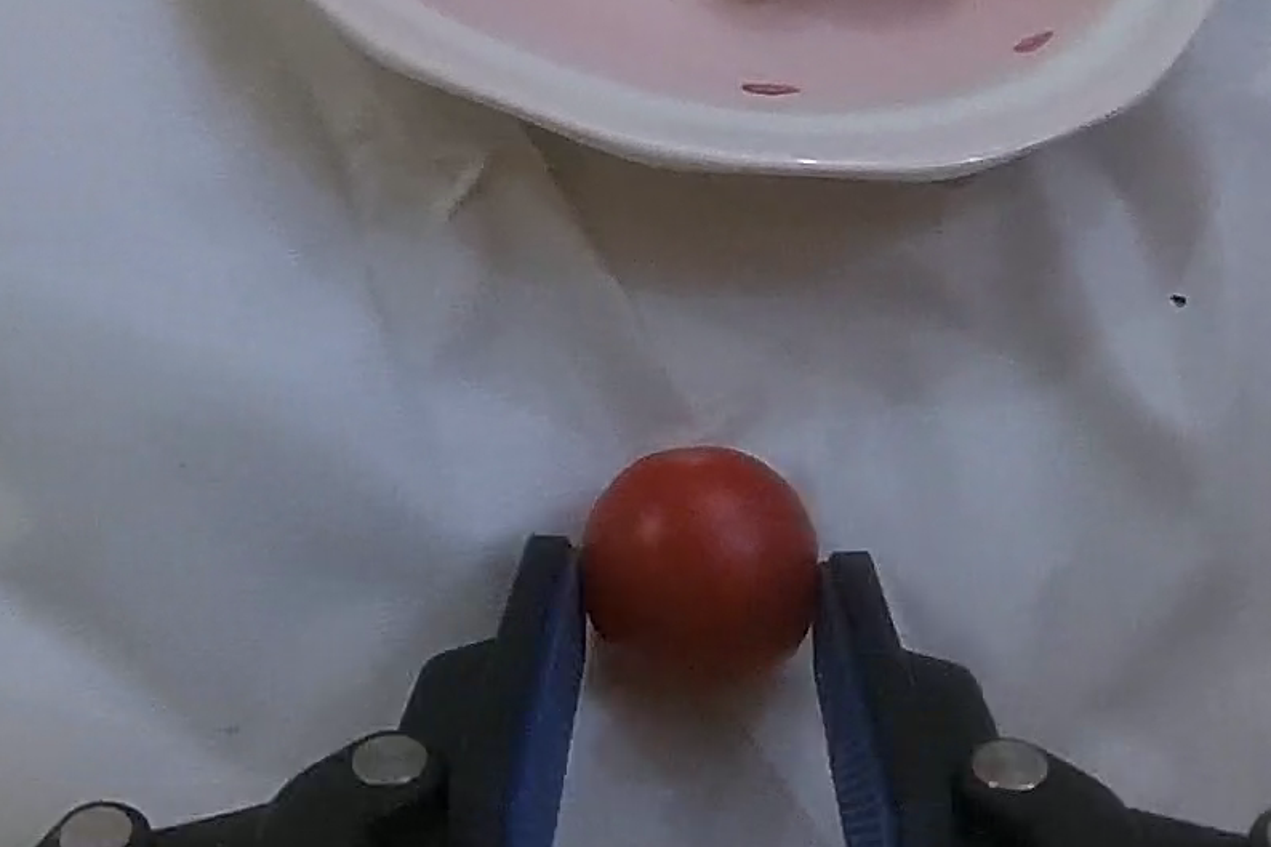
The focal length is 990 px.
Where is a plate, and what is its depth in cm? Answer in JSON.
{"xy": [1087, 88], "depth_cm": 14.1}
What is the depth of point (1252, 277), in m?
0.150
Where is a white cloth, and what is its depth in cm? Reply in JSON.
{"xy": [48, 292], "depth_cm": 11.5}
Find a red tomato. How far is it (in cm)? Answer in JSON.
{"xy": [701, 564], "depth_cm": 11.3}
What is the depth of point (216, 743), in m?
0.112
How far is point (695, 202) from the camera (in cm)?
14.6
